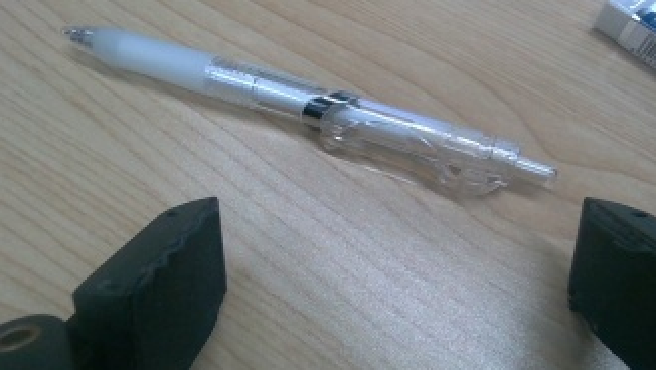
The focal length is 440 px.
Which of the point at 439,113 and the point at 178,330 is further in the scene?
the point at 439,113

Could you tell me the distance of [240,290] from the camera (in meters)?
0.103

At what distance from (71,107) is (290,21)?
0.236 feet

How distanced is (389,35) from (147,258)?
10.6cm

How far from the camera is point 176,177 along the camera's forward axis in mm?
120

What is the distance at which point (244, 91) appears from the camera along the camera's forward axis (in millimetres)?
124

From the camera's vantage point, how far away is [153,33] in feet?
0.489

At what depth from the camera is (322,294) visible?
0.332ft

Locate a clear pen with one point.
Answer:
(316,111)

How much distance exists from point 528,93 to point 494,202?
40 mm

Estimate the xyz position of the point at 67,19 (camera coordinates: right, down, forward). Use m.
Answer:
(-0.087, -0.056, 0.155)

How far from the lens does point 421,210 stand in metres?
0.110

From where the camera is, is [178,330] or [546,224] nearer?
[178,330]

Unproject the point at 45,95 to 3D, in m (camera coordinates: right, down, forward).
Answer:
(-0.085, -0.027, 0.138)

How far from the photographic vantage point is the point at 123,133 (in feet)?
0.422

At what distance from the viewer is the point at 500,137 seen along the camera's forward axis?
0.120m

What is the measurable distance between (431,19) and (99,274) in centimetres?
12.5
